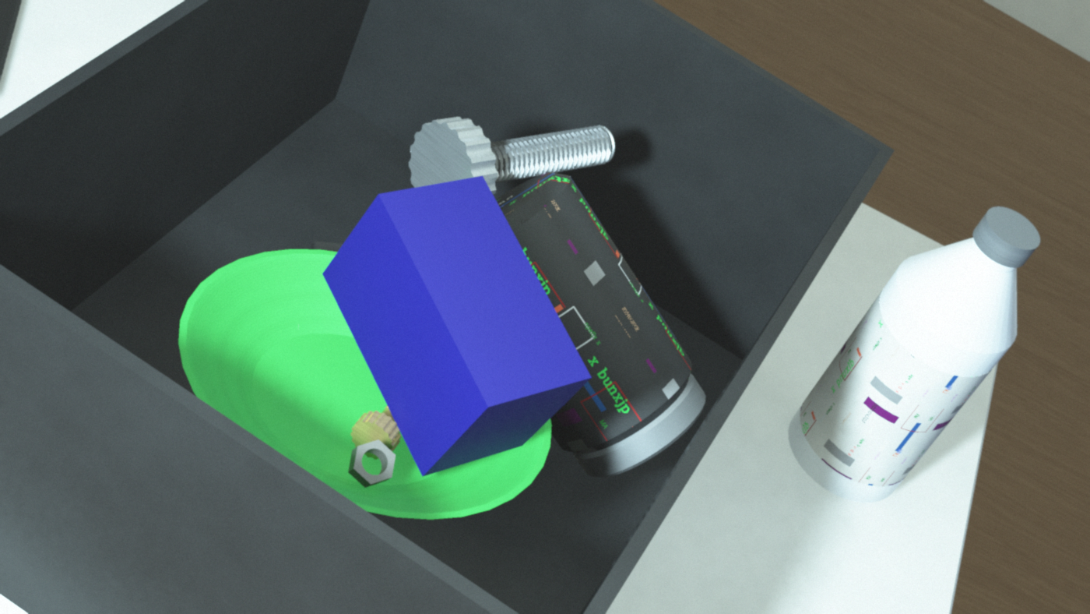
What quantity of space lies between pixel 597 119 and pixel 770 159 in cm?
10.1

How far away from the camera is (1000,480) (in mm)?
2300

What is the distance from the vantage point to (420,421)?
68.4 centimetres

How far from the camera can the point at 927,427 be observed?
0.900 meters

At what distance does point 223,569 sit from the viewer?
63.8cm

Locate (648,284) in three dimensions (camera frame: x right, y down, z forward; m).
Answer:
(0.060, -0.013, 0.986)

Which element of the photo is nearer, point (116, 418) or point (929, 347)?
point (116, 418)

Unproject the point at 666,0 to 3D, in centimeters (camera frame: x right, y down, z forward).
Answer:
(20.2, -51.1, 284.1)

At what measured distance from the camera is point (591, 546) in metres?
0.846

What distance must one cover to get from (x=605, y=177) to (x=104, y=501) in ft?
1.308

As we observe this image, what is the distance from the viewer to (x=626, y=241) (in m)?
0.977

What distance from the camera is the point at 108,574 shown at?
0.673 metres

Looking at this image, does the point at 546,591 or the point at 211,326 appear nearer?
the point at 211,326

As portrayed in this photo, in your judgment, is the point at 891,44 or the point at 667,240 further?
the point at 891,44

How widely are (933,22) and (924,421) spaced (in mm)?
2356

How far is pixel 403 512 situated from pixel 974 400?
49.8 centimetres

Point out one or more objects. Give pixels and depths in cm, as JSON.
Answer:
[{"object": "jar", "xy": [605, 333], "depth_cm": 80.2}, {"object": "block", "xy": [453, 323], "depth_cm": 66.0}]

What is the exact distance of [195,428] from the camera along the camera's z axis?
0.602 m
